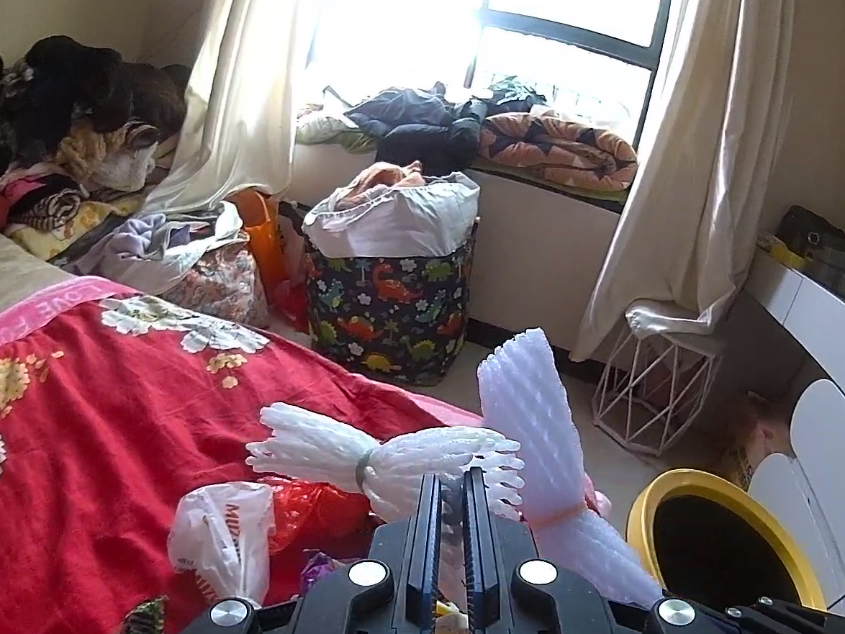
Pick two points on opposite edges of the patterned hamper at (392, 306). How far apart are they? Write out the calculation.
Actual size ~ 50.3 cm
Endpoints: (308, 313), (468, 301)
Apparent size = sqrt((468 - 308)**2 + (313 - 301)**2) = 160 px
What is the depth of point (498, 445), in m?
0.156
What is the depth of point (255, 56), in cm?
118.8
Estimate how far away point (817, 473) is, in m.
0.602
